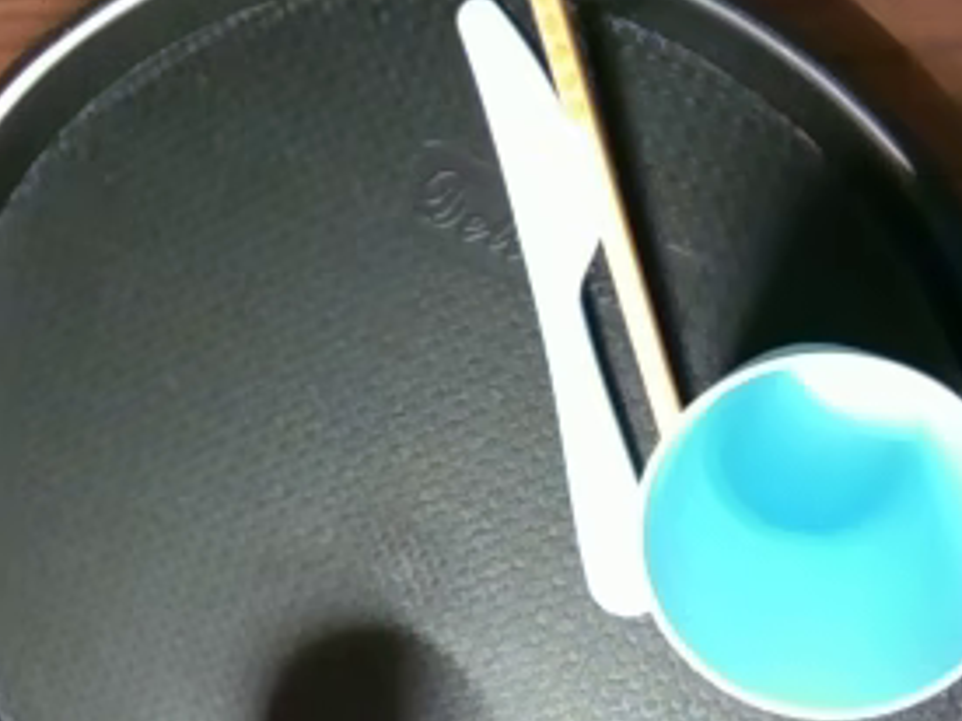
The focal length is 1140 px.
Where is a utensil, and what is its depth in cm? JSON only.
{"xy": [533, 138], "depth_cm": 29.9}
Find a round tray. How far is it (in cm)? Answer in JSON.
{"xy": [215, 509], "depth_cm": 35.7}
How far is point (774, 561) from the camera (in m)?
0.286
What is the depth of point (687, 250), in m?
0.303
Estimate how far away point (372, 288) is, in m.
0.328
